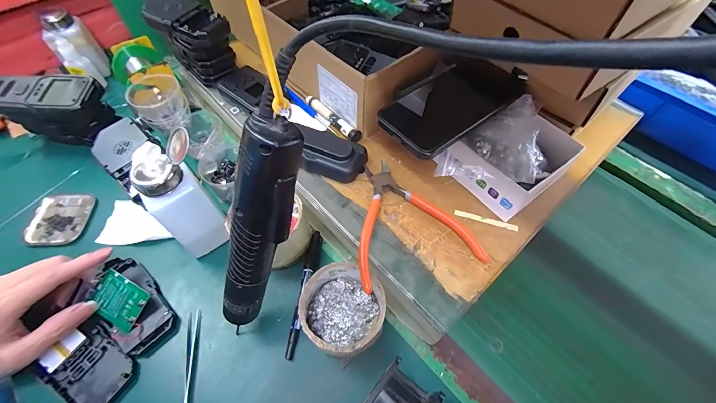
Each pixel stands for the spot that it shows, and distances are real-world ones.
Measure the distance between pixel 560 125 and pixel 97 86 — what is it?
58.0cm

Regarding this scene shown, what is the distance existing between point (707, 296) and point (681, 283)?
0.025 m

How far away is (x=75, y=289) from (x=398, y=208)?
0.348m

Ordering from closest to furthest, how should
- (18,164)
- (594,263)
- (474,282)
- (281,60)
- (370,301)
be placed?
(281,60) < (474,282) < (370,301) < (594,263) < (18,164)

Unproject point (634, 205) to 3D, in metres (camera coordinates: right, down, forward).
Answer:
(0.382, 0.005, 0.448)

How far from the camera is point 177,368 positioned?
1.061ft

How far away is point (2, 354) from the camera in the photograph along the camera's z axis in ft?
0.933

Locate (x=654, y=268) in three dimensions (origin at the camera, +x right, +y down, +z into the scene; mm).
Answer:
(358, 81, 391)

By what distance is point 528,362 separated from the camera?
0.357 metres

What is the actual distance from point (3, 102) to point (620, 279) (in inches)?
30.70

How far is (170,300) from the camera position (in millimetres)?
354

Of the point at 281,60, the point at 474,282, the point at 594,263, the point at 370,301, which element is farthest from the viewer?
the point at 594,263

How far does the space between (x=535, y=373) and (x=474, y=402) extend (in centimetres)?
8.8

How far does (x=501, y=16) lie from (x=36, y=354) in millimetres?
568

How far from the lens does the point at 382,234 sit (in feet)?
1.106

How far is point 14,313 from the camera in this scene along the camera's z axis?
0.933ft

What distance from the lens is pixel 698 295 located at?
0.370m

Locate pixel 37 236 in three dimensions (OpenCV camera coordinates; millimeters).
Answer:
(-386, 42, 390)

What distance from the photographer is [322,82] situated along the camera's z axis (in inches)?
15.53

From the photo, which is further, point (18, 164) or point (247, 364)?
point (18, 164)

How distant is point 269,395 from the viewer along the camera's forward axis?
0.309 meters

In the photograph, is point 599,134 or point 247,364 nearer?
point 247,364

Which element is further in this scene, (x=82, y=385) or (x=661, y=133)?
(x=661, y=133)
